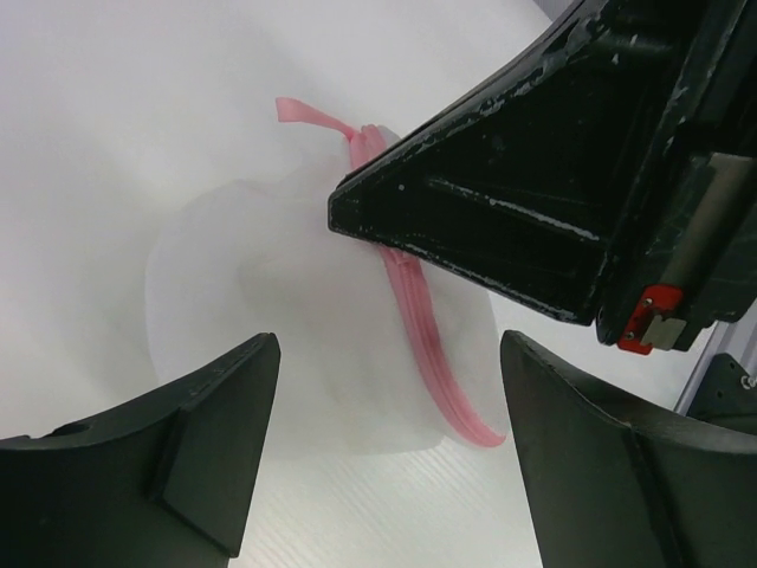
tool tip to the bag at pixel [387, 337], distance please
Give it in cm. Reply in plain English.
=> 19.7 centimeters away.
